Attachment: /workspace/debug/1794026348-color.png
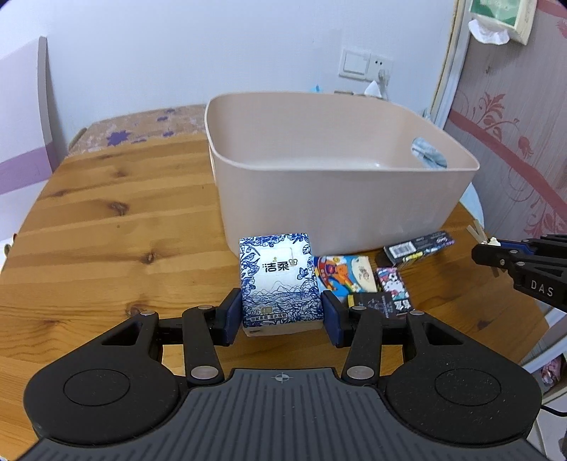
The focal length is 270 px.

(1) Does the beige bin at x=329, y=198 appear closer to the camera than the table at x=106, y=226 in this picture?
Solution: yes
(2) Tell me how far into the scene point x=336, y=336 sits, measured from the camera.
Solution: 102 mm
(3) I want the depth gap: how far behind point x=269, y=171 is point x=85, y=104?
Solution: 319 mm
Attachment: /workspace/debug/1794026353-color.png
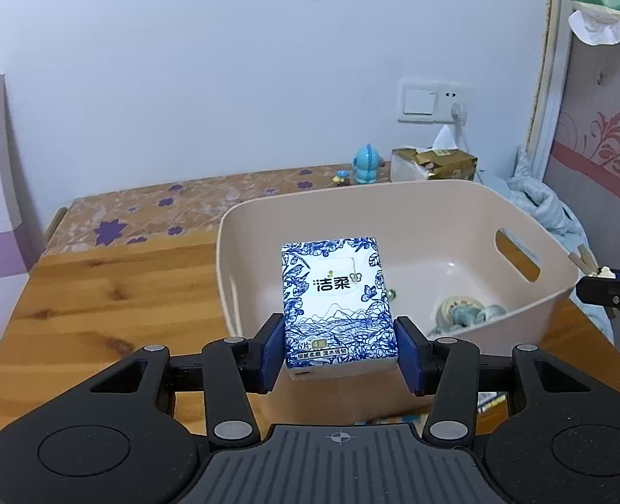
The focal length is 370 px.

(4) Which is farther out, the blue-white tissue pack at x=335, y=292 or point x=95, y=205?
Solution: point x=95, y=205
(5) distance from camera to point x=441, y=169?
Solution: 576 mm
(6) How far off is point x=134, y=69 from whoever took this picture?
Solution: 534 mm
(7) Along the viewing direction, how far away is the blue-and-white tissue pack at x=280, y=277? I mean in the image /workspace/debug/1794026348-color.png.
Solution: 149 mm
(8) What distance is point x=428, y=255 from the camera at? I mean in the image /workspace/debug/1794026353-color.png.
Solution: 442 mm
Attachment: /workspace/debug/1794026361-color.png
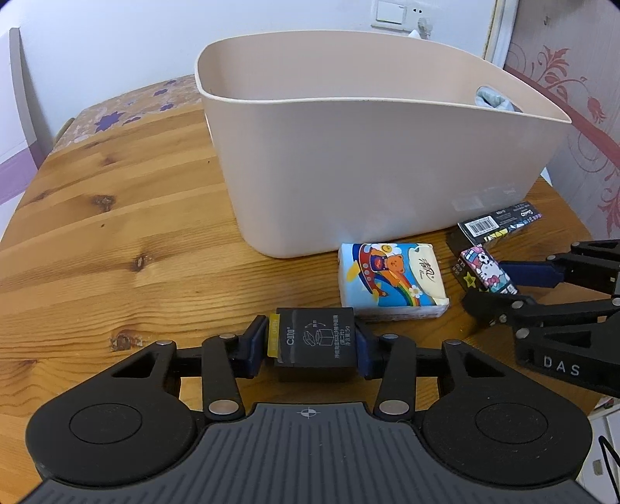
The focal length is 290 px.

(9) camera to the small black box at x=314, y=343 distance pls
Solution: 127 mm
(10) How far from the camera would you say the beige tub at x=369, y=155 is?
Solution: 128 mm
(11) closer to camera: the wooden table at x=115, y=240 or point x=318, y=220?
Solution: point x=318, y=220
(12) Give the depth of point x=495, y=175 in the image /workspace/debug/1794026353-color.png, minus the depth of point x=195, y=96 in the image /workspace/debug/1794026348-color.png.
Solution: 258 mm
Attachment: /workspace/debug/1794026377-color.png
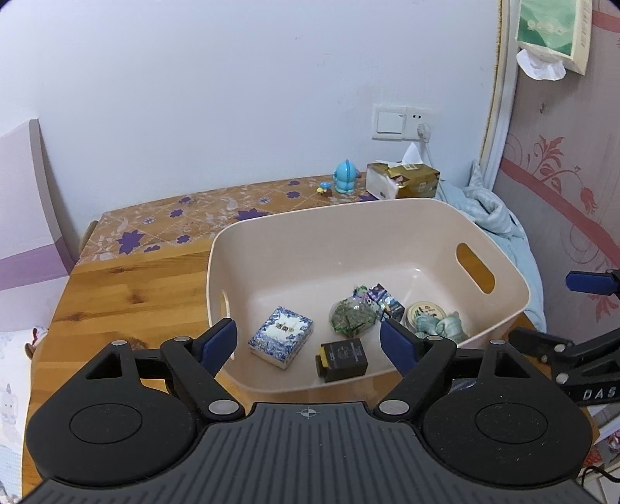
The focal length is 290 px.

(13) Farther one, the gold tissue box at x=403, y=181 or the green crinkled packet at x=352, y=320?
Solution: the gold tissue box
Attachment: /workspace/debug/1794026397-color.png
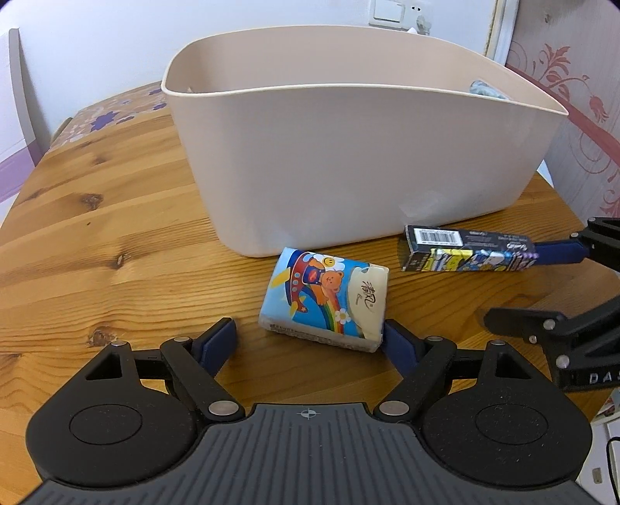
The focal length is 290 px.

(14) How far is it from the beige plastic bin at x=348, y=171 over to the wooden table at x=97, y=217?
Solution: 238 mm
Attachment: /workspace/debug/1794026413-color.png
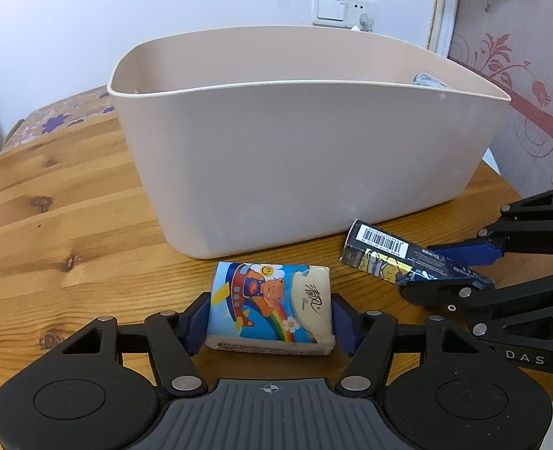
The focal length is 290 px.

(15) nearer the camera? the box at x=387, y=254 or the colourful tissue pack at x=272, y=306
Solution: the colourful tissue pack
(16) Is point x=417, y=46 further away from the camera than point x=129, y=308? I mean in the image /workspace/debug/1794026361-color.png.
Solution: yes
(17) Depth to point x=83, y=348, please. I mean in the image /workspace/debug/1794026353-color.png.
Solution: 343 mm
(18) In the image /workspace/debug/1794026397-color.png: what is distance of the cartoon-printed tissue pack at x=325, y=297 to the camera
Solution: 152 mm
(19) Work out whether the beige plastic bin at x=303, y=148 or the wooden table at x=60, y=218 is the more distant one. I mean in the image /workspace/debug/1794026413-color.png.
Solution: the wooden table
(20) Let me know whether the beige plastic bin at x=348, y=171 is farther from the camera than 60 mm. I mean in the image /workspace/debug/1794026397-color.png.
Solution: yes
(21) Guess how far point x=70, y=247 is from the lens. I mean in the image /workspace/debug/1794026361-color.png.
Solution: 205 mm
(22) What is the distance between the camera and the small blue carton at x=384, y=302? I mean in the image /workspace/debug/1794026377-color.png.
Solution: 341 mm
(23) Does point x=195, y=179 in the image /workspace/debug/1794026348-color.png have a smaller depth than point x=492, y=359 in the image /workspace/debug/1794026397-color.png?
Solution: no
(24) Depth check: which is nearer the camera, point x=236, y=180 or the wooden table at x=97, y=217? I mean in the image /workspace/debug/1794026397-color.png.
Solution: point x=236, y=180
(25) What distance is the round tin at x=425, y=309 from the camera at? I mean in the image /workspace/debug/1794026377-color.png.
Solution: 335 mm
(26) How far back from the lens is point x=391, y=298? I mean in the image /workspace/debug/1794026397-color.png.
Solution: 177 mm
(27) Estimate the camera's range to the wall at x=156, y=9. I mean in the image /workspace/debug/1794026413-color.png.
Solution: 422 mm
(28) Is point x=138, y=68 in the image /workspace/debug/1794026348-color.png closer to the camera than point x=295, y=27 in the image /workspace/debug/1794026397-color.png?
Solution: no
